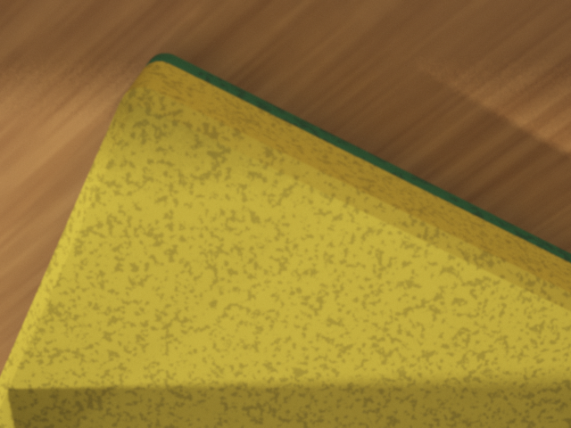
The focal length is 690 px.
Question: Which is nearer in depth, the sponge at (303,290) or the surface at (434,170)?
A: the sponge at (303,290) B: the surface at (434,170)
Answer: A

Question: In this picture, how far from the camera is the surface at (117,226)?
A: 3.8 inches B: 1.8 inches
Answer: A

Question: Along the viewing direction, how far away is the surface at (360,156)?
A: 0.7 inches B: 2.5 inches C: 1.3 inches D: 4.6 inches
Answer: D

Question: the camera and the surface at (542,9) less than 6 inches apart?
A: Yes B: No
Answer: A

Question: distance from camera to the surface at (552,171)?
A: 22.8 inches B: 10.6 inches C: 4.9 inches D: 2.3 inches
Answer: C

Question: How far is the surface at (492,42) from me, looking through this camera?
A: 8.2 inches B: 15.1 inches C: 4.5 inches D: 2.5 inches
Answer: C

